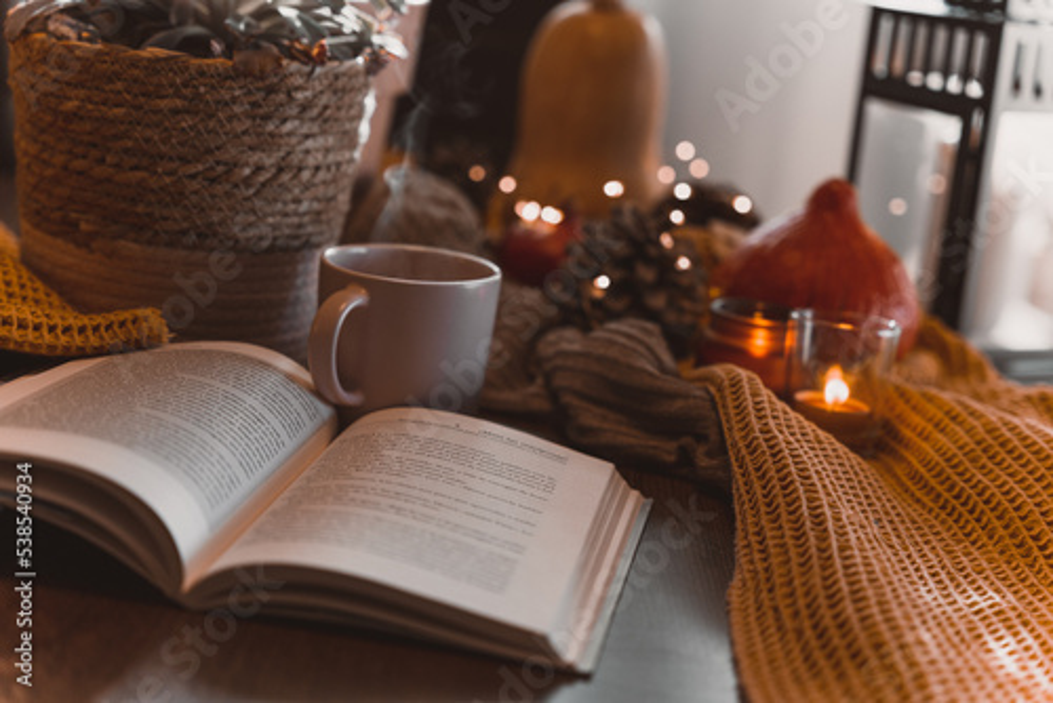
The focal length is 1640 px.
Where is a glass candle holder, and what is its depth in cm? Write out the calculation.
Pixel: (841, 373)
Endpoints: (830, 314), (858, 453)
Size in the image = √((858 - 830)² + (453 - 314)²) = 142 px
True size ≈ 7.9 cm
Distance from the camera = focal length · true size / size in the image = 1640 · 7.9 / 142 = 91.2 cm
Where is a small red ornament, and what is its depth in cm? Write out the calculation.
Pixel: (538, 243)
Endpoints: (506, 272), (569, 213)
Size in the image = √((569 - 506)² + (272 - 213)²) = 86 px
True size ≈ 6.1 cm
Distance from the camera = focal length · true size / size in the image = 1640 · 6.1 / 86 = 116.3 cm
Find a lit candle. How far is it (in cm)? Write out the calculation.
Pixel: (837, 409)
Endpoints: (797, 392), (870, 436)
Size in the image = √((870 - 797)² + (436 - 392)²) = 85 px
True size ≈ 4.8 cm
Distance from the camera = focal length · true size / size in the image = 1640 · 4.8 / 85 = 92.6 cm
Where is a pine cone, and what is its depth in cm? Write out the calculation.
Pixel: (632, 278)
Endpoints: (567, 259), (704, 297)
Size in the image = √((704 - 567)² + (297 - 259)²) = 142 px
True size ≈ 9.0 cm
Distance from the camera = focal length · true size / size in the image = 1640 · 9.0 / 142 = 103.9 cm
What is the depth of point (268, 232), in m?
0.91
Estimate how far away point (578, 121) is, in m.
1.39
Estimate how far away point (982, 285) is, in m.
1.10
